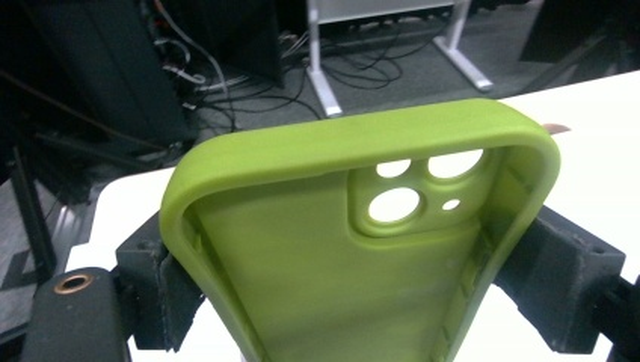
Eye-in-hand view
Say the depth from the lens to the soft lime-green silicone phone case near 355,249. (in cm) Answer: Approximately 8.3 cm.
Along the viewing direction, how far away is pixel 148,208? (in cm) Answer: About 35.6 cm from the camera.
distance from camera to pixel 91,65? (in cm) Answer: Pixel 91,65 sits about 100.9 cm away.
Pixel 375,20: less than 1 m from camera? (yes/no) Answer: No.
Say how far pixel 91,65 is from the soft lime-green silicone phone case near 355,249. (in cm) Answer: About 123.1 cm, straight-line.
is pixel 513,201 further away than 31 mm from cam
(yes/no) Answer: Yes.
